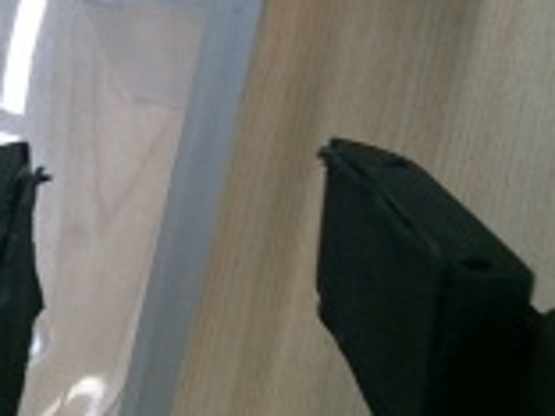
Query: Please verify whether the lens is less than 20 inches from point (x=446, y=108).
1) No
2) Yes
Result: 2) Yes
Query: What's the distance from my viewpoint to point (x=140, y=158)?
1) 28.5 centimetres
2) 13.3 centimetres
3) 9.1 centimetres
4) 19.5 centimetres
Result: 4) 19.5 centimetres
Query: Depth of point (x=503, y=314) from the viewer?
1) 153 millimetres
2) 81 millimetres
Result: 2) 81 millimetres
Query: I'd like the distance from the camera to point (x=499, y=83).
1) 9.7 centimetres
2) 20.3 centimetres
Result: 2) 20.3 centimetres
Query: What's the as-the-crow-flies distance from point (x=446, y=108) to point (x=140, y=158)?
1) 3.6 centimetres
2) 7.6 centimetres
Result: 2) 7.6 centimetres
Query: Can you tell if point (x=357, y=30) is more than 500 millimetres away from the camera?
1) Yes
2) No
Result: 2) No
